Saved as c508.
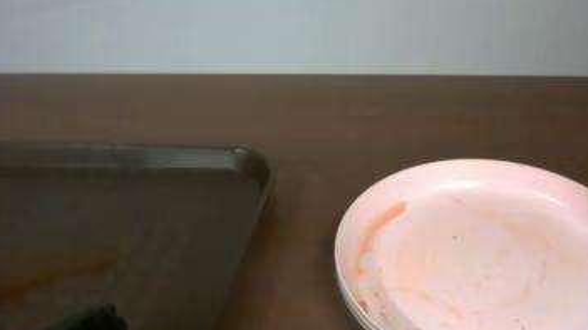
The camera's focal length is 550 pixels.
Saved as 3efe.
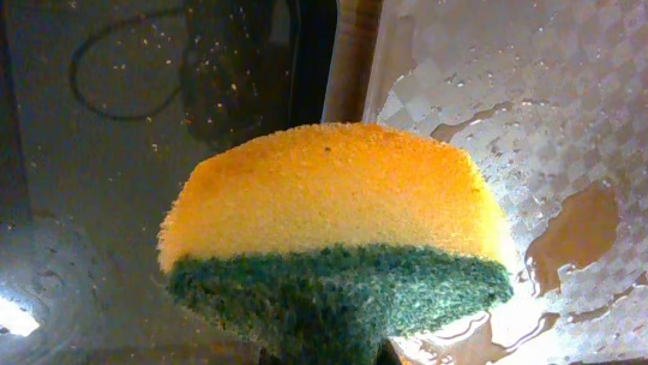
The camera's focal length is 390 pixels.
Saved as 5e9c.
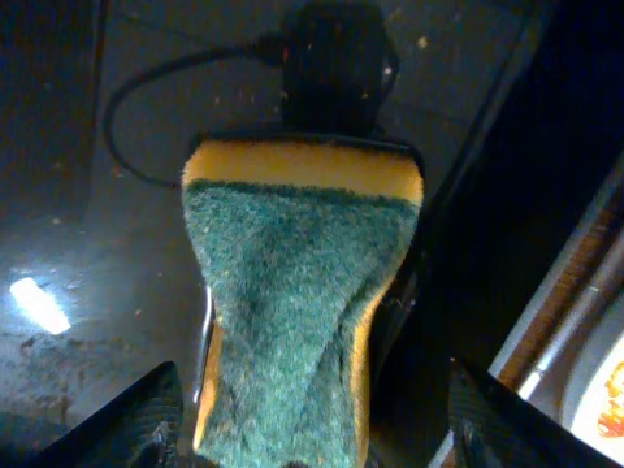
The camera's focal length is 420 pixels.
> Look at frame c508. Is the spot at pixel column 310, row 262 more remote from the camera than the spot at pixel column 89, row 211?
Nope
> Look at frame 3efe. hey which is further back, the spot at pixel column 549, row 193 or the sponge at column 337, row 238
spot at pixel column 549, row 193
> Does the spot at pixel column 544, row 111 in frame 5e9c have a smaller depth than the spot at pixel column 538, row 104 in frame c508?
Yep
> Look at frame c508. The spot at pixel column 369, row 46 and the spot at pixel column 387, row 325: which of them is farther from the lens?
spot at pixel column 369, row 46
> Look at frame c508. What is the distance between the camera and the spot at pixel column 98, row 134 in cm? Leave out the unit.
54.7
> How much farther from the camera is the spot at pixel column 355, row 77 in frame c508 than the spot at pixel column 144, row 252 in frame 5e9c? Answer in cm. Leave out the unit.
47.9
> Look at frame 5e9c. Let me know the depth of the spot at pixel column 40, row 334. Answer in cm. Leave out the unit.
14.6
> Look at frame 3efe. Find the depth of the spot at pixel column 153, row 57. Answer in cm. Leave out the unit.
17.0
